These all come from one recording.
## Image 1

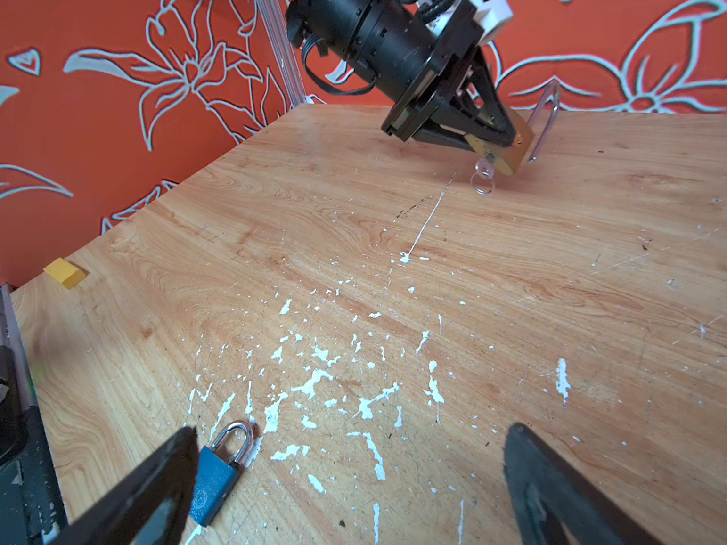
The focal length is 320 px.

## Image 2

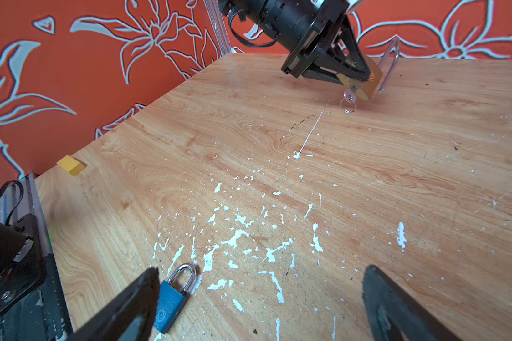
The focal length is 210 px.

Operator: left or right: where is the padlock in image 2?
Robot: Left.
